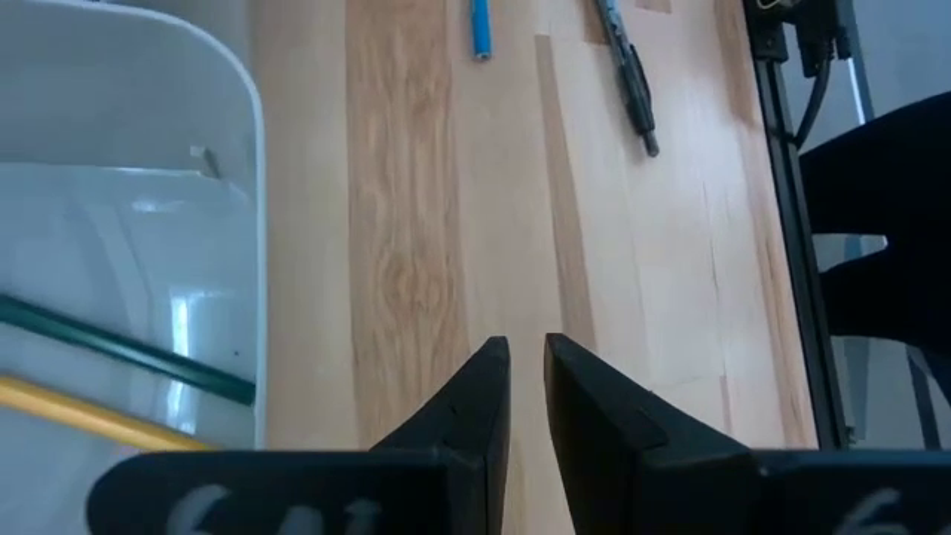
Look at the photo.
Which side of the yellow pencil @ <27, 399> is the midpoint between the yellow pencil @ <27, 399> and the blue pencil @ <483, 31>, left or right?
right

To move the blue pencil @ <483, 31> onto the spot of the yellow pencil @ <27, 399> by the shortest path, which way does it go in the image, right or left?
left

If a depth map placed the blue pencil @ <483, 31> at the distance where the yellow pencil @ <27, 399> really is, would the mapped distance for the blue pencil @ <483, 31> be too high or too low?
too low

